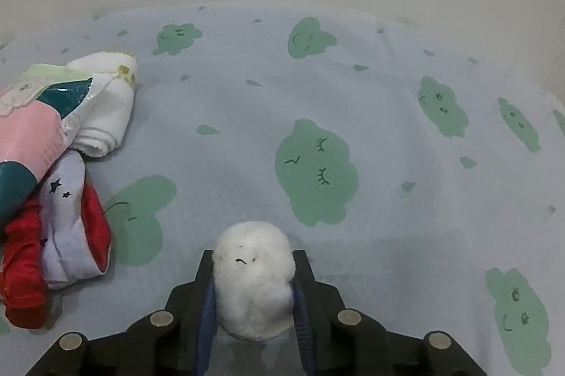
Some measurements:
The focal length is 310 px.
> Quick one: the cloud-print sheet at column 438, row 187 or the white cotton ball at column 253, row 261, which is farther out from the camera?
The cloud-print sheet.
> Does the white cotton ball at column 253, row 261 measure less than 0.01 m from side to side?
Nope.
